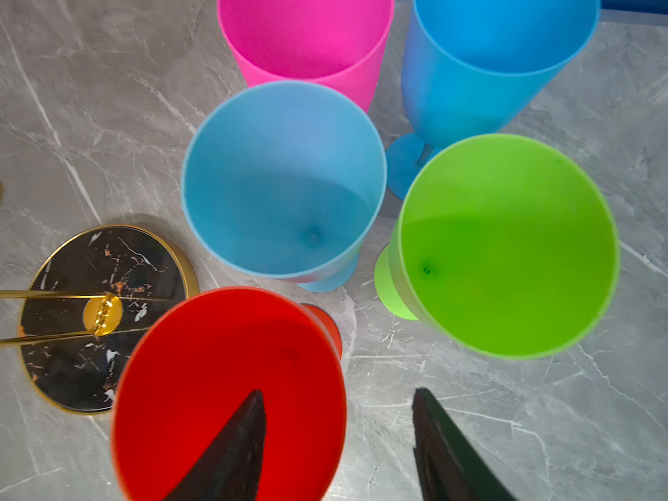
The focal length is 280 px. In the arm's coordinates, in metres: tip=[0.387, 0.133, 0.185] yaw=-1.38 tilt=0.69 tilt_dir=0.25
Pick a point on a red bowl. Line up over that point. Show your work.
Red bowl: pixel (177, 402)
Going straight down, the gripper lands at: (337, 395)
Offset right in the image ≈ -0.073 m
Offset up in the image ≈ -0.008 m
Image right, in the arm's axes = (cos(yaw), sin(yaw)) = (cos(-1.38), sin(-1.38)) = (0.190, -0.982)
Image up, in the arm's axes = (-sin(yaw), cos(yaw)) = (0.982, 0.190)
Move = offset right × image right + offset up × image up = -0.073 × (0.190, -0.982) + (-0.008) × (0.982, 0.190) = (-0.022, 0.070) m
New position = tip + move = (0.387, 0.133) + (-0.022, 0.070) = (0.365, 0.203) m
Distance to move = √((-0.022)² + 0.070²) = 0.073 m
Lined up before moving (within 0.02 m)? 0.073 ≥ 0.02, so no
